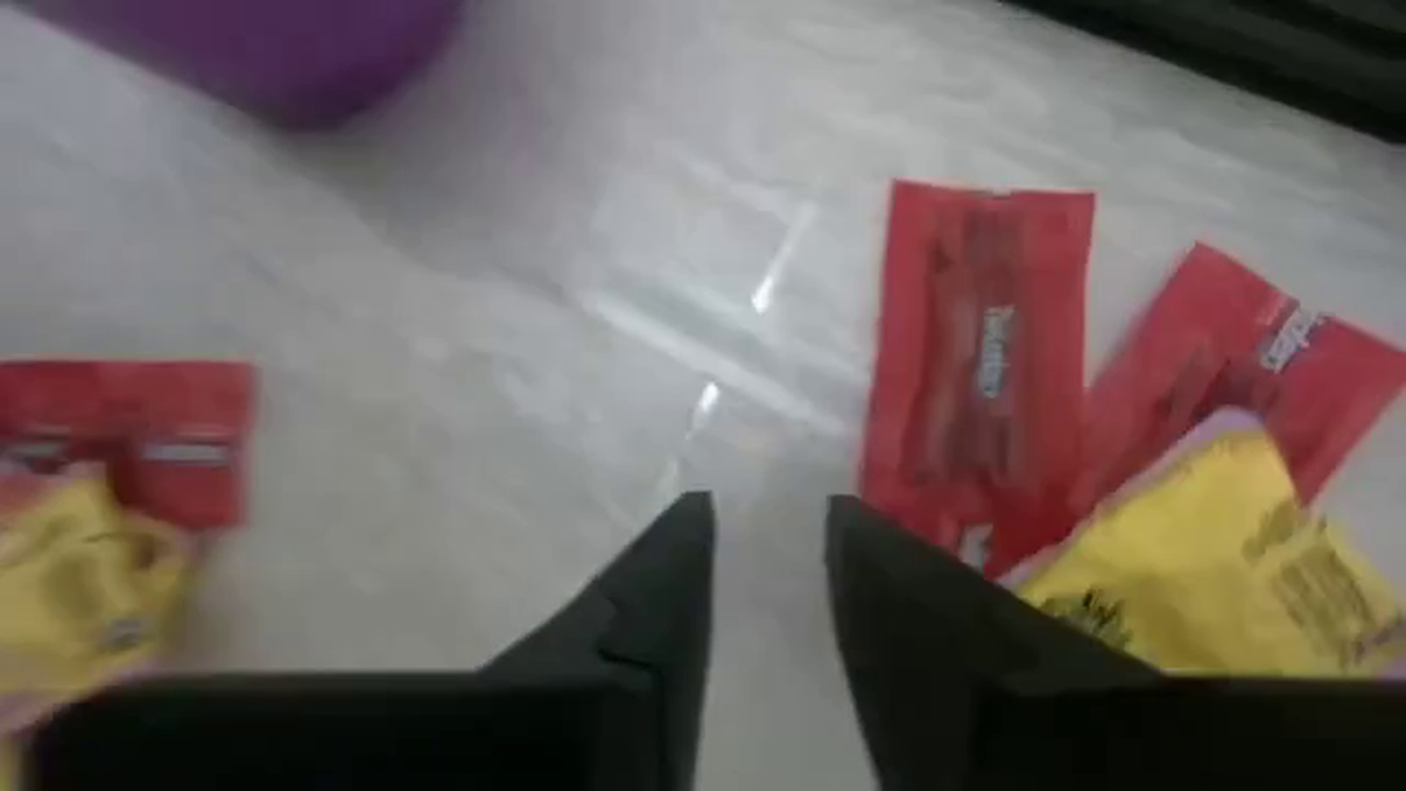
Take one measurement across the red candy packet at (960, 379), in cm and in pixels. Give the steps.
Real span ~ 5.1 cm
Endpoints: (874, 374), (1078, 386)
Apparent span = sqrt((1078 - 874)**2 + (386 - 374)**2) = 204 px
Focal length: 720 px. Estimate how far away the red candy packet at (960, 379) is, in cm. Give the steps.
Distance from the camera = focal length * real span / apparent span = 720 * 5.1 / 204 = 18.0 cm
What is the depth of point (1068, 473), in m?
0.180
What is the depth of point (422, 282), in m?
0.221
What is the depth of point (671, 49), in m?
0.216
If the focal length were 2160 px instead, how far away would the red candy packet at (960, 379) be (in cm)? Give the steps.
Distance from the camera = focal length * real span / apparent span = 2160 * 5.1 / 204 = 54.0 cm
